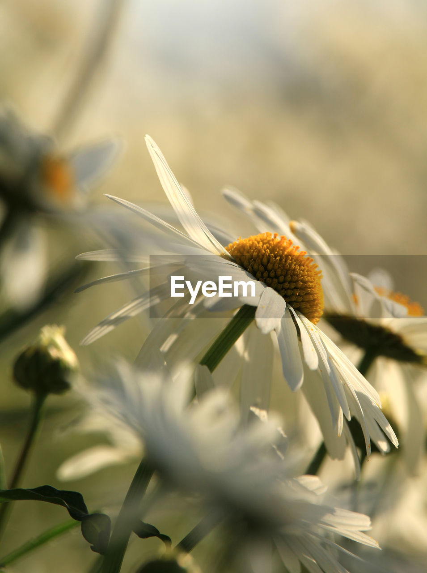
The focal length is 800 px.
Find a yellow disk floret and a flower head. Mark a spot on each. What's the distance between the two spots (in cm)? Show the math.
Yellow disk floret: at (283, 270), depth: about 11.5 cm
Flower head: at (268, 305), depth: about 10.0 cm
Difference across the image: about 0.6 cm
Depth difference = 11.5 - 10.0 = 1.5 cm
Straight-line distance = sqrt(difference across the image^2 + depth difference^2) = sqrt(0.6^2 + 1.5^2) = 1.6 cm
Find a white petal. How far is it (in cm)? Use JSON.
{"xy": [182, 203], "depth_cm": 11.0}
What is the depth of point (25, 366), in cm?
12.1
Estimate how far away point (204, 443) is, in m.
0.076
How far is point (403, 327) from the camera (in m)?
0.140
